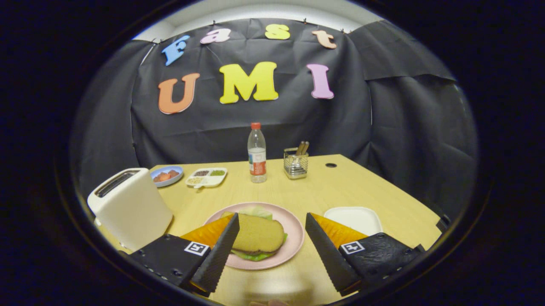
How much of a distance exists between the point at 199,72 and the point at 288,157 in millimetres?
844

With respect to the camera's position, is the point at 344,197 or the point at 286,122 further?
the point at 286,122

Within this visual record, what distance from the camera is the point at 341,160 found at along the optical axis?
0.668m

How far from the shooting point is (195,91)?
2.139 feet

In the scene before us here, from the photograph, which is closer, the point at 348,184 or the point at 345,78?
the point at 348,184

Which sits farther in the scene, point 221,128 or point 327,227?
point 221,128

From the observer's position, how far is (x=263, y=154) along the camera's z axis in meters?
0.459

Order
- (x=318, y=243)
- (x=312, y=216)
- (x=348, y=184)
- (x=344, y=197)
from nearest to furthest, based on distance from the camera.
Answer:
(x=318, y=243), (x=312, y=216), (x=344, y=197), (x=348, y=184)

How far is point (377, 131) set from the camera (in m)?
0.797

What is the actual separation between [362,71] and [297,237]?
124.2 cm

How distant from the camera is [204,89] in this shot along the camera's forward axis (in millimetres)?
664

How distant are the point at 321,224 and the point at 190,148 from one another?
85.6 centimetres

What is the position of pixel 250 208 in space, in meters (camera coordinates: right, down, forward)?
(-0.061, 0.142, 0.296)

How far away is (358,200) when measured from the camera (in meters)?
0.342

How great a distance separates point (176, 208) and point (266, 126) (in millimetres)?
676

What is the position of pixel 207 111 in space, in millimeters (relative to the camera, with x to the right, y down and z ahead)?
(-410, -306, 708)

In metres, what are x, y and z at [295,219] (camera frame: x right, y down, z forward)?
(0.040, 0.152, 0.256)

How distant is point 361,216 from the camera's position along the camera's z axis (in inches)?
9.81

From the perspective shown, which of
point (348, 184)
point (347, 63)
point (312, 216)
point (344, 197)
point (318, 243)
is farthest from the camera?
point (347, 63)

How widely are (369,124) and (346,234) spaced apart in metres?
1.050

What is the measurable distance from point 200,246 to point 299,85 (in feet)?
3.009

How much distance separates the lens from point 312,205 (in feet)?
1.159

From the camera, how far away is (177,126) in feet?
2.210
